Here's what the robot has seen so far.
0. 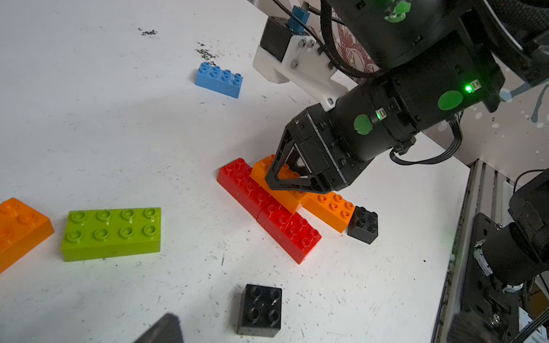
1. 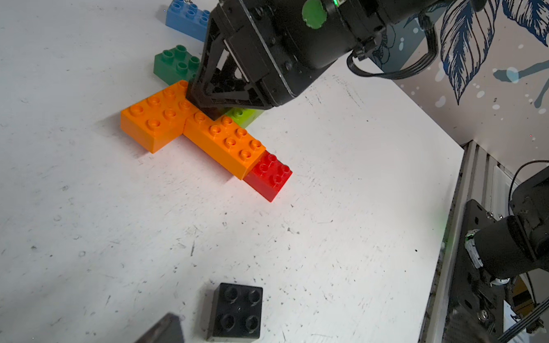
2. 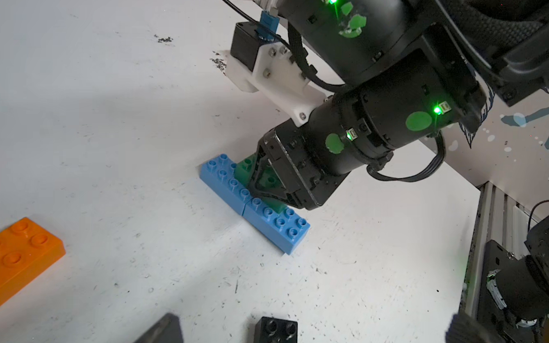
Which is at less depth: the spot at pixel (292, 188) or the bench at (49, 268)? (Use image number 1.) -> bench at (49, 268)
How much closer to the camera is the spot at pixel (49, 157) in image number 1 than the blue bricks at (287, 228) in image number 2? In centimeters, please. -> 6.4
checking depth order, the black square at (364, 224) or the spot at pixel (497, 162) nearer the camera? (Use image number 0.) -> black square at (364, 224)
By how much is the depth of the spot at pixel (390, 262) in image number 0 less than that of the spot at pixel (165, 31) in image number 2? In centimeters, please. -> 17.3
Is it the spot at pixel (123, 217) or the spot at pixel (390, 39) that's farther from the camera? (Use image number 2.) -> spot at pixel (123, 217)
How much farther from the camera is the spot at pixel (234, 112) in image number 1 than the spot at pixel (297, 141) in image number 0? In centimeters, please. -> 3.8
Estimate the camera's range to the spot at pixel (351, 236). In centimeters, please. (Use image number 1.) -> 29.0
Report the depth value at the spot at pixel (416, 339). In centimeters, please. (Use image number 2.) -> 27.5
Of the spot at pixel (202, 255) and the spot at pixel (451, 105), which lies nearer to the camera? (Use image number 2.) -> spot at pixel (451, 105)
